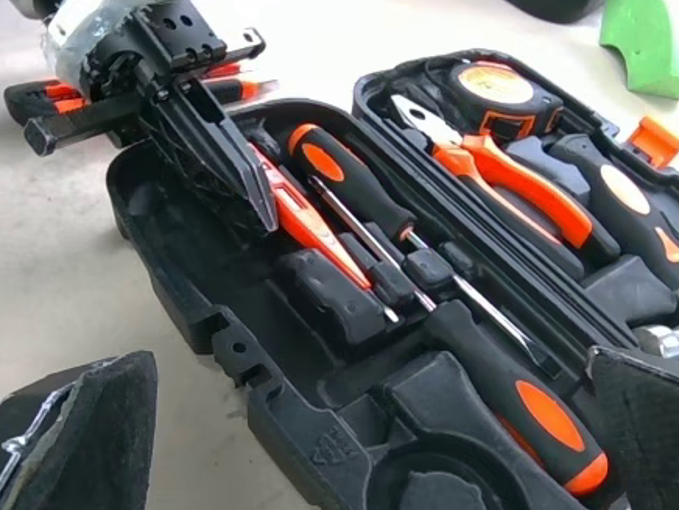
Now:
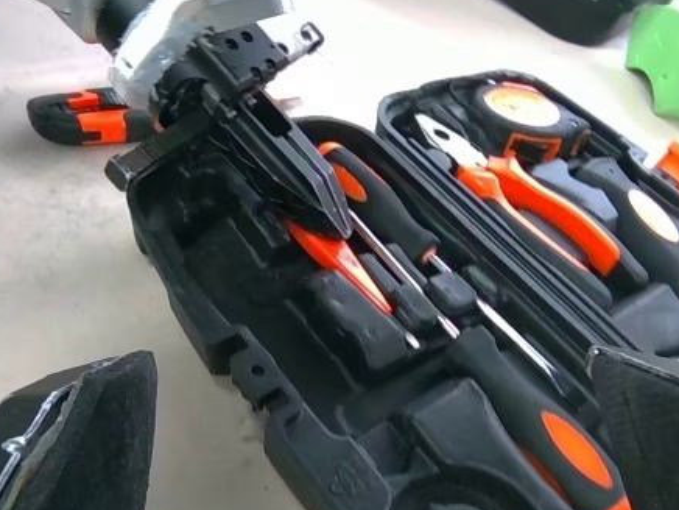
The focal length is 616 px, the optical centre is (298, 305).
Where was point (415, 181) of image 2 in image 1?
[391, 161]
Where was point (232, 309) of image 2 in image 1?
[214, 290]
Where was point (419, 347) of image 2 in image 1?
[398, 321]
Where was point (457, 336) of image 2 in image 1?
[433, 310]
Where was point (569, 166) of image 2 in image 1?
[542, 142]
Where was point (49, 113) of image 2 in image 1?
[25, 100]
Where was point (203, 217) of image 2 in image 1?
[182, 201]
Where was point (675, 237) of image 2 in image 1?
[645, 210]
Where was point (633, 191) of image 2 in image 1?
[605, 166]
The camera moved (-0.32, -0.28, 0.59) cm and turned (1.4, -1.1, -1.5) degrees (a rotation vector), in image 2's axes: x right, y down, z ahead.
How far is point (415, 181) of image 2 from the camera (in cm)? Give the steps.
In image 1: (391, 161)
Lens distortion: small
With the camera's turn undone = (391, 161) rotated by (-1.4, 1.1, 1.5) degrees = (406, 179)
Disparity in x = 406 − 415 = -9 px, too small to triangulate
Depth by eye ≈ 30.8 cm
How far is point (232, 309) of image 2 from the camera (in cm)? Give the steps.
In image 1: (214, 290)
Lens distortion: small
With the camera's turn undone = (214, 290) rotated by (-1.4, 1.1, 1.5) degrees = (226, 303)
Disparity in x = 226 − 232 = -6 px, too small to triangulate
Depth by eye ≈ 25.9 cm
